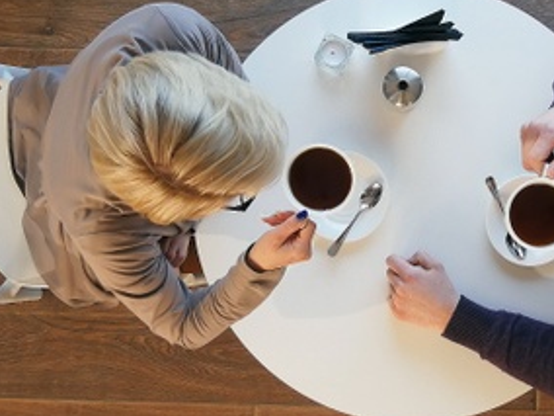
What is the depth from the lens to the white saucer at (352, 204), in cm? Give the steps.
Edges: (346, 150), (346, 246)
True span across the view: about 14.0 cm
Span in pixels = 246 - 150 = 96 px
Focal length: about 900 px
Depth = focal length * true span / span in pixels = 900 * 14.0 / 96 = 131.2 cm
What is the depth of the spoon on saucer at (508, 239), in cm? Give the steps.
Edges: (485, 177), (521, 260)
True span across the view: about 13.5 cm
Span in pixels = sqrt((521 - 485)^2 + (260 - 177)^2) = 90 px
Depth = focal length * true span / span in pixels = 900 * 13.5 / 90 = 135.0 cm
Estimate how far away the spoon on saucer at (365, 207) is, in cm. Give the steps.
Edges: (382, 184), (327, 253)
True span across the view: about 12.9 cm
Span in pixels = sqrt((382 - 327)^2 + (253 - 184)^2) = 88 px
Depth = focal length * true span / span in pixels = 900 * 12.9 / 88 = 131.9 cm
